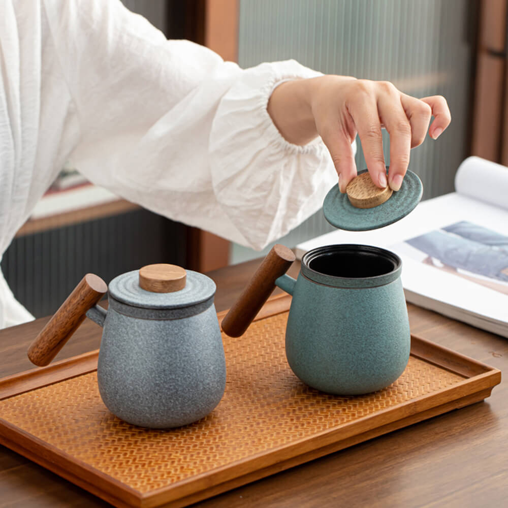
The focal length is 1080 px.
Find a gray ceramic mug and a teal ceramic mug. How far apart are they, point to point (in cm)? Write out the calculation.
Gray ceramic mug: at (149, 344), depth ~ 72.6 cm
Teal ceramic mug: at (336, 316), depth ~ 77.6 cm
Gap across the image ~ 13.1 cm
Depth gap = 77.6 - 72.6 = 5.0 cm
Total distance = sqrt(gap across the image**2 + depth gap**2) = sqrt(13.1**2 + 5.0**2) = 14.0 cm
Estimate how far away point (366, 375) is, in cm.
78.2
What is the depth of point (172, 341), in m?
0.728
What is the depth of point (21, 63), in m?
1.144
